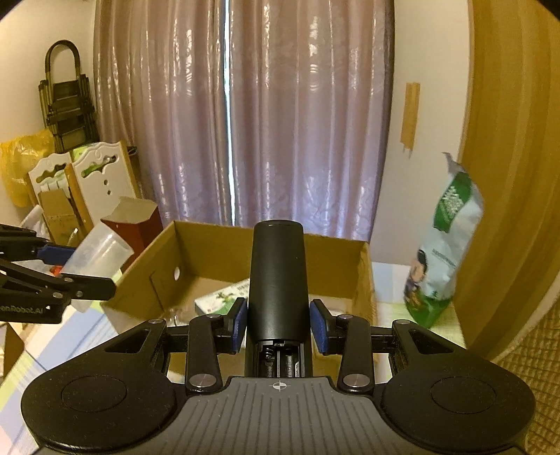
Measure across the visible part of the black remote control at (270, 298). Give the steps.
Real size ≈ 3.4 cm
Endpoints: (248, 298), (308, 298)
Size in pixels = 308 − 248 = 60 px
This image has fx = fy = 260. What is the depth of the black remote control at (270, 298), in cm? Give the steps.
Depth = focal length × real size ÷ size in pixels = 260 × 3.4 ÷ 60 = 14.7 cm
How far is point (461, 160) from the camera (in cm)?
39.7
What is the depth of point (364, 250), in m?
0.376
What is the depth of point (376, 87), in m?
0.989
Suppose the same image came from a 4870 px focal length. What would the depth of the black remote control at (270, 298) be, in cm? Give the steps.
Depth = focal length × real size ÷ size in pixels = 4870 × 3.4 ÷ 60 = 276.0 cm
